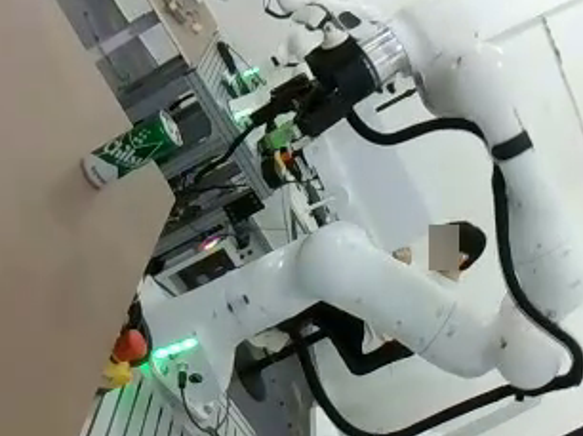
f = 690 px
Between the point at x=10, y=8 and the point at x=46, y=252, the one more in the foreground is the point at x=46, y=252.
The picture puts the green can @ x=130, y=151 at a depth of eighty-seven centimetres.
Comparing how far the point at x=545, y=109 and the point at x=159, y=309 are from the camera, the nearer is the point at x=159, y=309.
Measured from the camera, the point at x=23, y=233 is sixty-six centimetres away.
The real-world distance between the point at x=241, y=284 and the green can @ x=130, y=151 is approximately thirty-two centimetres.
